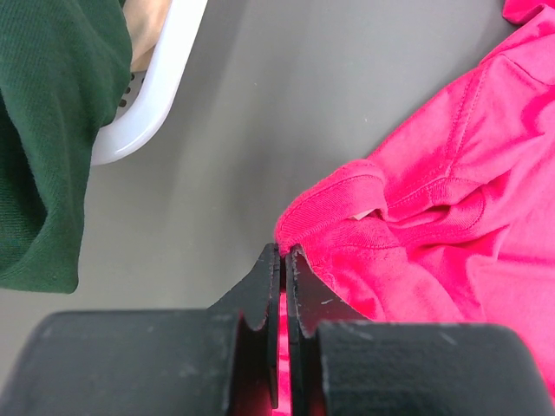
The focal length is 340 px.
What's the camera depth reading for pixel [301, 23]?
(1) 166mm (2) 362mm (3) 246mm (4) 535mm
-> 3
Quick one: depth of pixel [478, 85]?
(1) 715mm (2) 230mm (3) 406mm
-> 2
which one closer to camera, pixel [375, 291] or pixel [235, 211]?
(1) pixel [235, 211] (2) pixel [375, 291]
-> 2
How much distance separates the camera from pixel [512, 87]?
(1) 410mm (2) 232mm
-> 2
Pixel [22, 344] — depth?
(1) 395mm (2) 233mm
-> 2
